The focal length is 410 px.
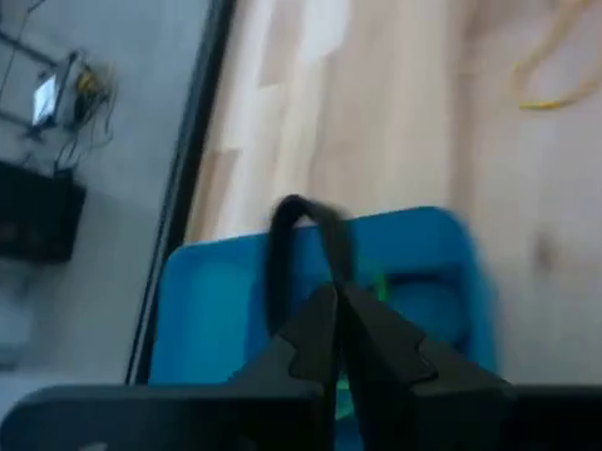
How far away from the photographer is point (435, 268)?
21.5cm

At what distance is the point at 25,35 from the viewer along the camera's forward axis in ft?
10.89

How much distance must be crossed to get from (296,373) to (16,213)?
8.209 ft

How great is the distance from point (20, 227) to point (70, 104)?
3.025ft

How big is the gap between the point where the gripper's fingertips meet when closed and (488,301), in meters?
0.12

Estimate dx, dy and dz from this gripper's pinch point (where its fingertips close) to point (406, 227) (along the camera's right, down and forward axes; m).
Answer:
(0.036, -0.019, 0.069)

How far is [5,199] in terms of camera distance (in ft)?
6.72

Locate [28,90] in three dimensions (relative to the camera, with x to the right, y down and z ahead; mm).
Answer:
(-1989, -983, 2947)

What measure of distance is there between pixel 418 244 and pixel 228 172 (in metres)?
0.20

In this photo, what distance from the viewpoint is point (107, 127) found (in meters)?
2.44

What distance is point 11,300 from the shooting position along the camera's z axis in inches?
102.69

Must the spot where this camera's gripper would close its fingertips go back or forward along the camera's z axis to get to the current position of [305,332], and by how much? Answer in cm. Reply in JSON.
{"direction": "back", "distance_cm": 3.4}

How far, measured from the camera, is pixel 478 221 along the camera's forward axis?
21.4 cm

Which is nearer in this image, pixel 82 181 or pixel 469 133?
pixel 469 133

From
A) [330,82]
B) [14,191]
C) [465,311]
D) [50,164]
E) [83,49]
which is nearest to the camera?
[465,311]

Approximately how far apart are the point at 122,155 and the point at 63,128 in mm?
748

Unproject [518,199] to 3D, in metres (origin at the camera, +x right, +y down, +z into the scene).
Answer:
(0.110, -0.013, 0.205)

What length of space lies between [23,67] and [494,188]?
385.6cm

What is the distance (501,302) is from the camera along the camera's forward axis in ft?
0.65

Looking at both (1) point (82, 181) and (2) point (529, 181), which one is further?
(1) point (82, 181)

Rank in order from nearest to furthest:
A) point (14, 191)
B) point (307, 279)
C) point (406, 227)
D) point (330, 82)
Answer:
point (406, 227) → point (307, 279) → point (330, 82) → point (14, 191)

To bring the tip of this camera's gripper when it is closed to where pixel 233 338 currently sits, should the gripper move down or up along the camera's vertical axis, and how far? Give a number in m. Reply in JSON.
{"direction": "down", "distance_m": 0.059}

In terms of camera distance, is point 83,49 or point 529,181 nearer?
point 529,181

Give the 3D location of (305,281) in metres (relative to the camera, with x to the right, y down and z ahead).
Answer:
(0.003, 0.036, 0.259)

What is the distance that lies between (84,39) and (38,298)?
6.318 feet

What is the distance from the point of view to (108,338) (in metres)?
1.87

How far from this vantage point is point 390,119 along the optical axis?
0.867 feet
